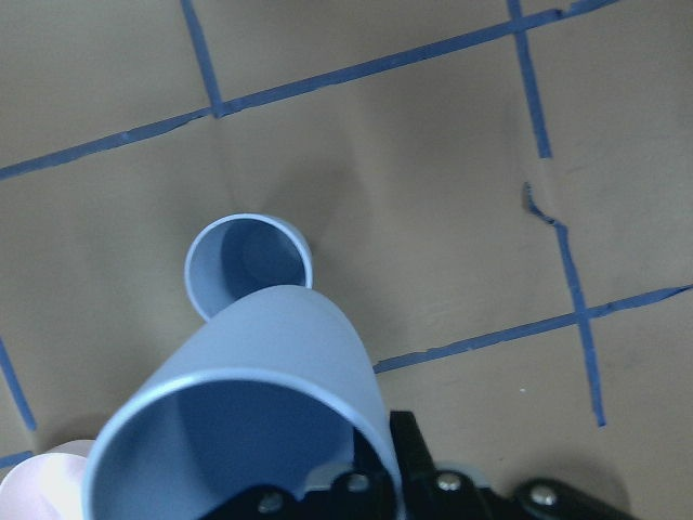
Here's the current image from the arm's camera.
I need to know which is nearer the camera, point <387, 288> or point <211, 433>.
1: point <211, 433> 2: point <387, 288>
1
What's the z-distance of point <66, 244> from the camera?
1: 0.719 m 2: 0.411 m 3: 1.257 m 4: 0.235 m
2
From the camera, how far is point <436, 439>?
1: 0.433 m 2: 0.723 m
1
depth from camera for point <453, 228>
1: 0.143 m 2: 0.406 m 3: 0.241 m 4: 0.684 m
2
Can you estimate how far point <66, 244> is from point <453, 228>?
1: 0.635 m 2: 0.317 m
2
